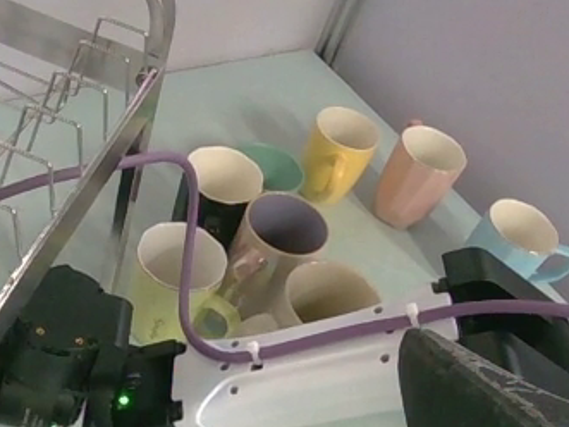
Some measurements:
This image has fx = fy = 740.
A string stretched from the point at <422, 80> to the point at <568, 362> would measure 73 centimeters.
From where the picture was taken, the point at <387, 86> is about 117 centimeters away.
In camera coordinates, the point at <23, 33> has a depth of 41 centimeters.
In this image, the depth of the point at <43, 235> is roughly 30 centimeters.
